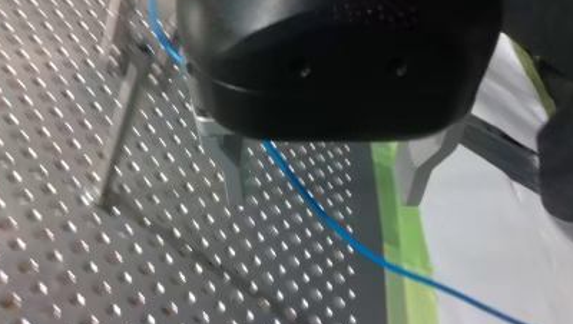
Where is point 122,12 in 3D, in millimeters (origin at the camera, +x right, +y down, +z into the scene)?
(-72, -65, 193)

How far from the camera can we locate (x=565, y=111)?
27.04 inches

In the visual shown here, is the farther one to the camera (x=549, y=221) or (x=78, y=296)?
(x=549, y=221)

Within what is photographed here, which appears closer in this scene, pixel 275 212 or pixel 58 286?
pixel 58 286

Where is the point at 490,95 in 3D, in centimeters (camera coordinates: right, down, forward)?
(34.0, -11.1, 72.7)

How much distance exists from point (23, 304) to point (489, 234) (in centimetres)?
43.6

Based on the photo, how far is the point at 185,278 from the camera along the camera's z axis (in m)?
0.277

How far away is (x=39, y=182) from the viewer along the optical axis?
0.271 meters

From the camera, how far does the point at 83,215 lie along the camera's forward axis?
27.2 centimetres

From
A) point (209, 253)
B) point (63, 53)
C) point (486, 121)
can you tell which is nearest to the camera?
point (209, 253)

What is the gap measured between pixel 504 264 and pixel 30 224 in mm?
432

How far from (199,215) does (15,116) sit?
0.137 m

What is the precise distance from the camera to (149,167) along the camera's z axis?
0.316 m

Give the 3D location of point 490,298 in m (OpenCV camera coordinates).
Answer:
(0.193, 0.129, 0.408)

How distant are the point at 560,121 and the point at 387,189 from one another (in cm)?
42.5

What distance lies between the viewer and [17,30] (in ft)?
1.096

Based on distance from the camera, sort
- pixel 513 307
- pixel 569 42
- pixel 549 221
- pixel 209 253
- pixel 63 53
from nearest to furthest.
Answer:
pixel 209 253
pixel 63 53
pixel 513 307
pixel 549 221
pixel 569 42

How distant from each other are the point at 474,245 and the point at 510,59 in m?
0.605

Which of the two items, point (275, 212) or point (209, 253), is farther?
point (275, 212)

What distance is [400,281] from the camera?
363mm

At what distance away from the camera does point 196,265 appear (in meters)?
0.287

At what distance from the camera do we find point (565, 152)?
2.069 feet

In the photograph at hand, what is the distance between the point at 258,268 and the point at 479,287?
23.3cm
